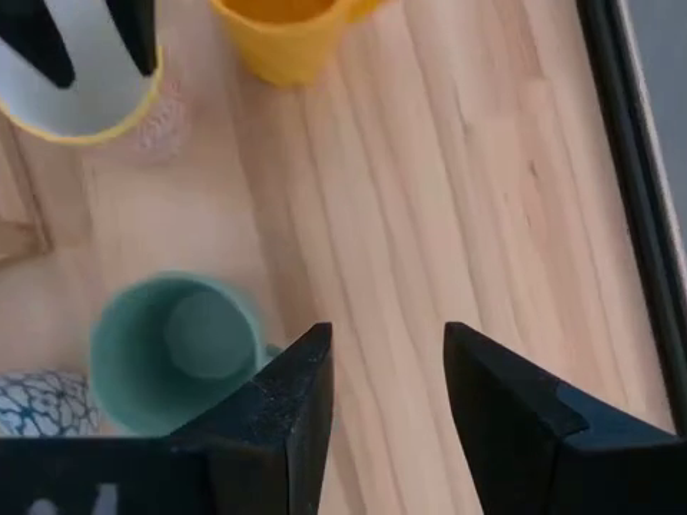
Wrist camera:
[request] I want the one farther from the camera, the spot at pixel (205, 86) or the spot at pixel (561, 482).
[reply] The spot at pixel (205, 86).
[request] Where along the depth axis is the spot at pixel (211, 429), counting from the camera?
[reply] 6.0 cm.
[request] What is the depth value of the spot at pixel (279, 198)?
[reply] 33.5 cm.
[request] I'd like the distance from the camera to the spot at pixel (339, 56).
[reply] 34.0 cm.
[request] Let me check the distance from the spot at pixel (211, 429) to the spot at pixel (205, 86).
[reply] 31.9 cm.
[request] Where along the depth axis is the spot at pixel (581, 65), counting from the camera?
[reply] 35.4 cm.
